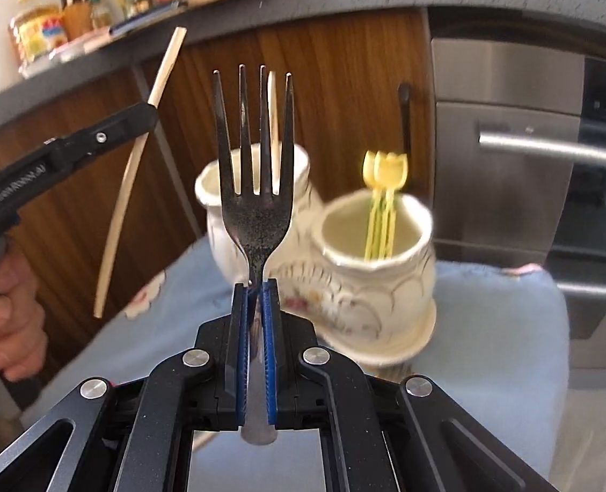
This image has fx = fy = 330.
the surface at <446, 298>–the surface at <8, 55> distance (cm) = 108.9
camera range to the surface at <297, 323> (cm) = 9.8
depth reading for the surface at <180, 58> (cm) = 42.9
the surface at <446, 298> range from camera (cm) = 29.0
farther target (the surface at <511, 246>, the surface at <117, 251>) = surface at <117, 251>
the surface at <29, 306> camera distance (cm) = 14.1
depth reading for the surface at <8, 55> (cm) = 50.4
